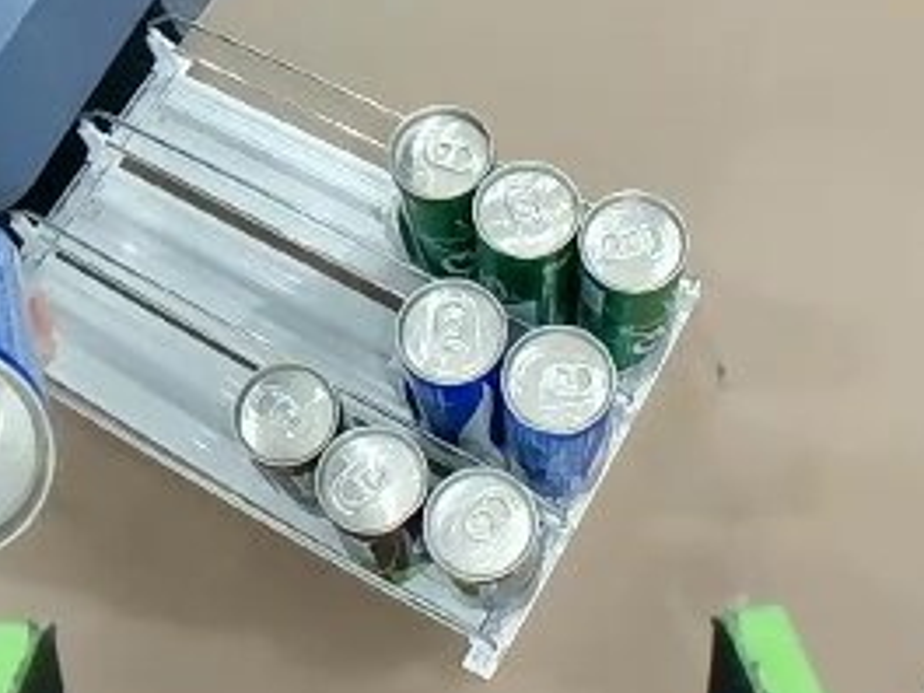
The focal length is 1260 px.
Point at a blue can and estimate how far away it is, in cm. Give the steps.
Pixel: (449, 337)
Edge pixels: (404, 367), (498, 367)
Size in the image = 498 - 404 = 94 px
True size ~ 4.3 cm
Depth = focal length * true size / size in the image = 1260 * 4.3 / 94 = 57.6 cm
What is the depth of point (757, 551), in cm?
65.5
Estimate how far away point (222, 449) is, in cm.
70.6
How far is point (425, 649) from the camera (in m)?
0.66
